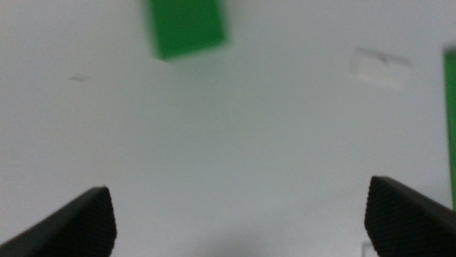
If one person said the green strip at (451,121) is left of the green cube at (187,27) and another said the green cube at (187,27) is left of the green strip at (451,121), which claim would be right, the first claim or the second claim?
the second claim
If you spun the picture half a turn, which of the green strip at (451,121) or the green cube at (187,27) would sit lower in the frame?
the green cube
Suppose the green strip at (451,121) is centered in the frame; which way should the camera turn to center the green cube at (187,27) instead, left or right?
left
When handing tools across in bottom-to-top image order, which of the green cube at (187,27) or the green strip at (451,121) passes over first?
the green strip
